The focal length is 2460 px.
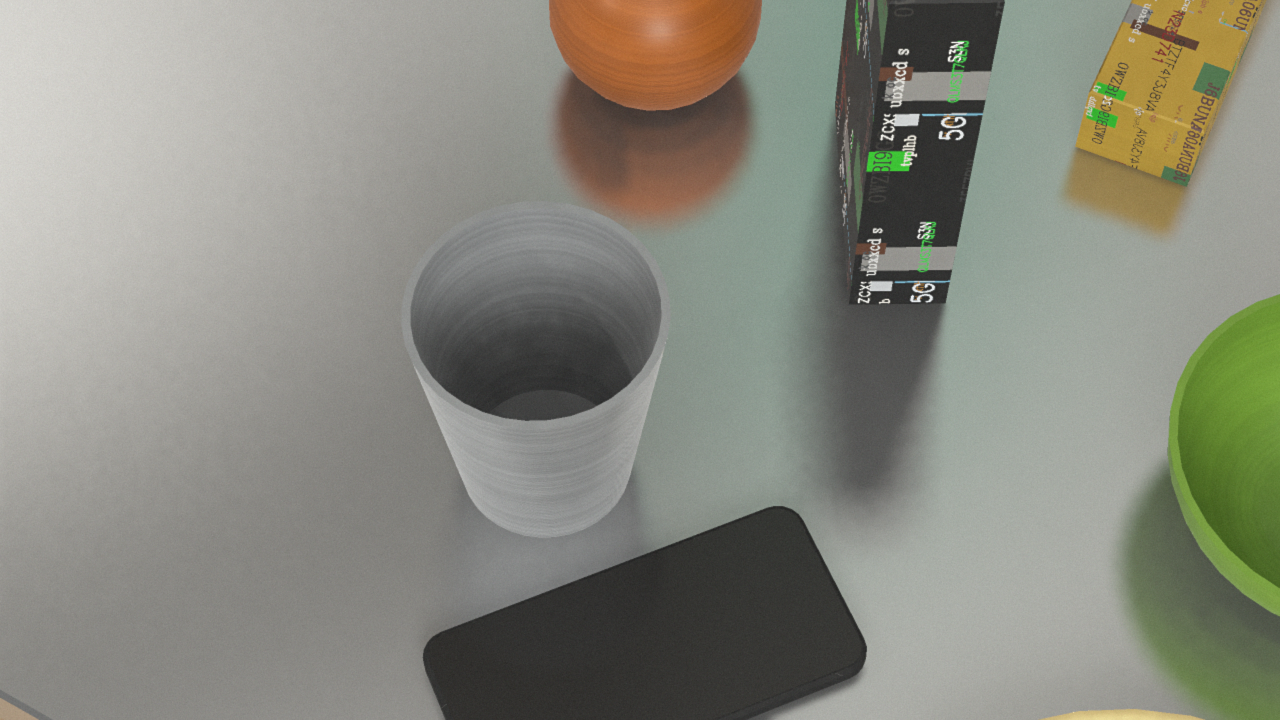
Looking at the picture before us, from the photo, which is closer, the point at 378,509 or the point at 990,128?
the point at 378,509

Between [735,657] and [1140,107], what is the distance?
0.888ft

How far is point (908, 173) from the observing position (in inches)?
34.09

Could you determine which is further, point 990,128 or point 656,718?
point 990,128

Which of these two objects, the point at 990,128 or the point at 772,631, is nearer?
the point at 772,631

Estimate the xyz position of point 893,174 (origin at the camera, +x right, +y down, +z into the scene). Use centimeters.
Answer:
(8.9, -6.5, 86.6)

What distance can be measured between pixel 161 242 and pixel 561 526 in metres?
0.204

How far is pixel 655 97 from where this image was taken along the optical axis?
0.951 m

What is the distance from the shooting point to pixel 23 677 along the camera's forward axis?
2.823 ft

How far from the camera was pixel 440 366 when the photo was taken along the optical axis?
858mm

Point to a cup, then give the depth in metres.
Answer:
[536, 354], 0.900 metres

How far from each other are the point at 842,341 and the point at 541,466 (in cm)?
16.0

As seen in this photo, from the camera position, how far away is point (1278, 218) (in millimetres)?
961

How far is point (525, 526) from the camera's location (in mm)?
880

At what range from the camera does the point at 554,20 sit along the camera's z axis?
0.955 m

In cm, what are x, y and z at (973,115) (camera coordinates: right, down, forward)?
(11.4, -8.3, 83.7)

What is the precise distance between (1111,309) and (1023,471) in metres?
0.081

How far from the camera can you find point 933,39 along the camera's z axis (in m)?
0.802
